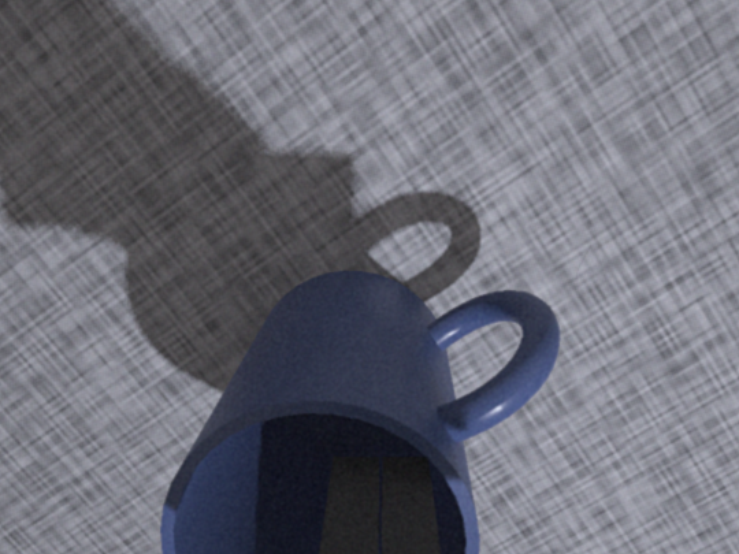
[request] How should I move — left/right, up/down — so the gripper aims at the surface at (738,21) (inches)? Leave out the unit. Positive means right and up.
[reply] +4.6, +4.7
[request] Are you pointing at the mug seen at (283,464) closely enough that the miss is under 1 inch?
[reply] nope
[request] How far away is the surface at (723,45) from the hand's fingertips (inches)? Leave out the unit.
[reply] 7.1
